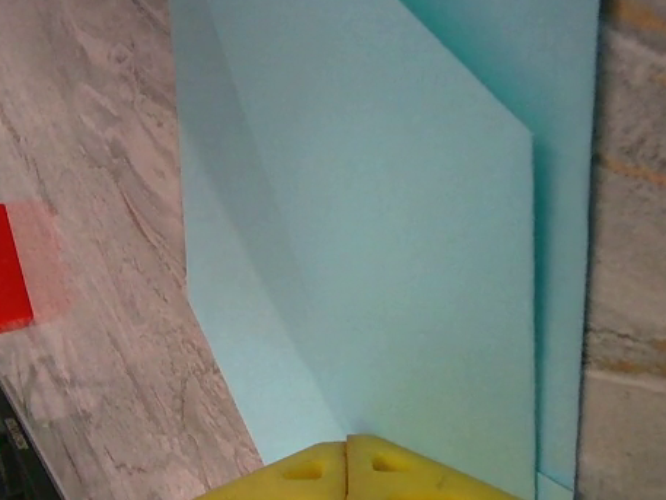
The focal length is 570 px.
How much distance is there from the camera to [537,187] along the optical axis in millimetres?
62

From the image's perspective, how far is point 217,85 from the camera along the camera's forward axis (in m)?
0.110

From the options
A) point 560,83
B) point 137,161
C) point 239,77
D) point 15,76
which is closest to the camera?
point 560,83

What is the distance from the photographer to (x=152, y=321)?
0.541 feet

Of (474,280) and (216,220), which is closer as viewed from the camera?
(474,280)

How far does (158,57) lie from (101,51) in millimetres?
38

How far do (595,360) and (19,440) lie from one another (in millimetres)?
424

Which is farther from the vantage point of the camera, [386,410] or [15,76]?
[15,76]

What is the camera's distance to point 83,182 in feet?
0.633

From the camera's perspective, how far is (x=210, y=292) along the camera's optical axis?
0.427 ft

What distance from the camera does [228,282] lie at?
0.122 meters

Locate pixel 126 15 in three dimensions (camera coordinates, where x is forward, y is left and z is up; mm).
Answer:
(143, 52, 59)

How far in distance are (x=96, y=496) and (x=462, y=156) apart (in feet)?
0.849

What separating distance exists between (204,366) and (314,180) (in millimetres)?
71

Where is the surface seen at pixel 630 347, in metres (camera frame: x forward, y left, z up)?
(0.059, -0.031, -0.010)

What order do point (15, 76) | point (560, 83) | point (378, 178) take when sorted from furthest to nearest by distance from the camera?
1. point (15, 76)
2. point (378, 178)
3. point (560, 83)

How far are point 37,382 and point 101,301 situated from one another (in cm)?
16.1

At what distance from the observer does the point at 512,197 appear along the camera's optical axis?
64 millimetres

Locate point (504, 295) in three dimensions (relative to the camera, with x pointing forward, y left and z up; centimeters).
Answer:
(6.7, -2.0, -0.5)

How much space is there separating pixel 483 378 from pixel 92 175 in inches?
6.09

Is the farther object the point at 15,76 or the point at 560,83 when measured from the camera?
the point at 15,76

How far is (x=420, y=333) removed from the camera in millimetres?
78

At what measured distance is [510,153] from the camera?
0.207ft
